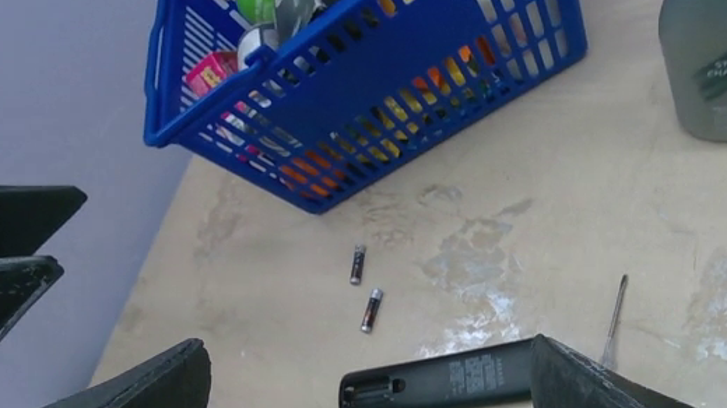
**Along the direction of approach, how far does the batteries near <371, 309> lie ahead of the tips? A rough figure will do.**
approx. 0.23m

